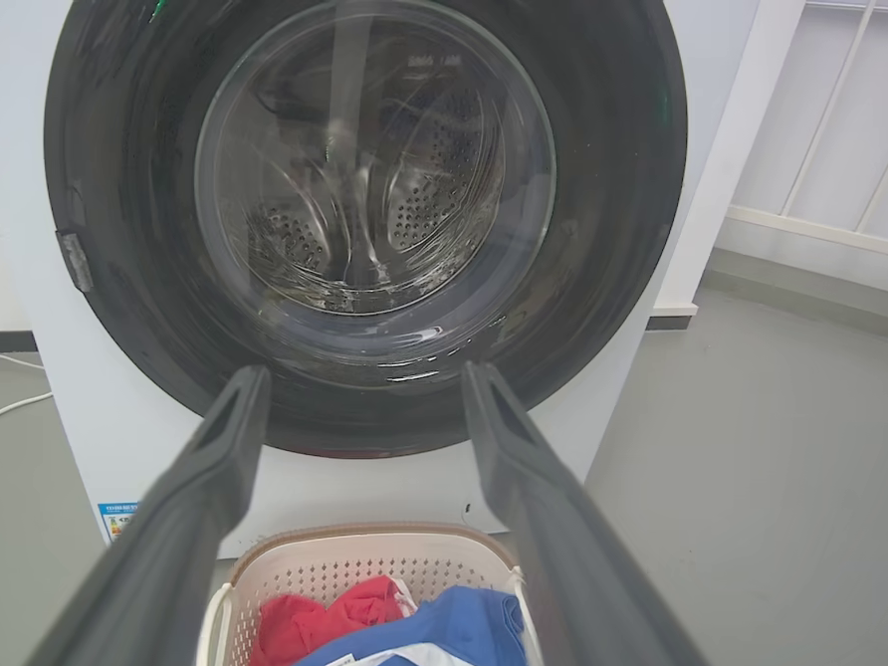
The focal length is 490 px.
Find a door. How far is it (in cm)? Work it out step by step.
Pixel: (611, 198)
Edge pixels: (56, 229), (669, 229)
Size in the image = 669 − 56 = 613 px
Physical size ≈ 48.4 cm
Distance = focal length × physical size ÷ size in the image = 490 × 48.4 ÷ 613 = 38.7 cm
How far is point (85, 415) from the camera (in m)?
0.475
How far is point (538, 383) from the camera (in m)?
0.478
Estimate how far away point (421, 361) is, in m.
0.484
